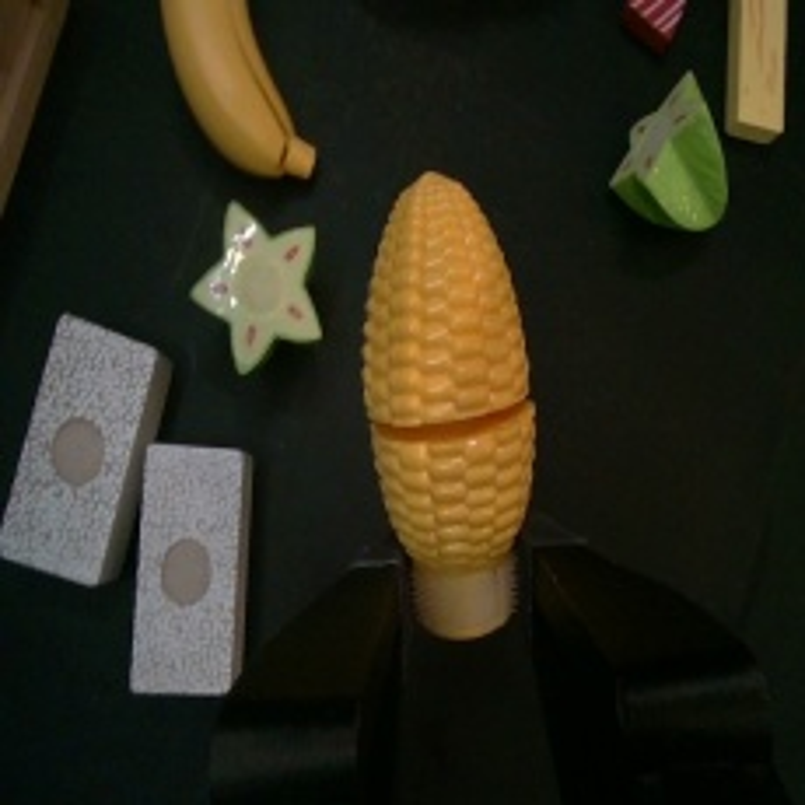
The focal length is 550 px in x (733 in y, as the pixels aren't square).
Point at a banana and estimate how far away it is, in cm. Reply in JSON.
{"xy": [232, 78], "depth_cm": 23.6}
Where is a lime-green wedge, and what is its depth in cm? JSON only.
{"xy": [677, 159], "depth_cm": 26.2}
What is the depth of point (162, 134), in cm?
26.4
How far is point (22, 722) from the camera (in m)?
0.244
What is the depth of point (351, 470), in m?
0.268
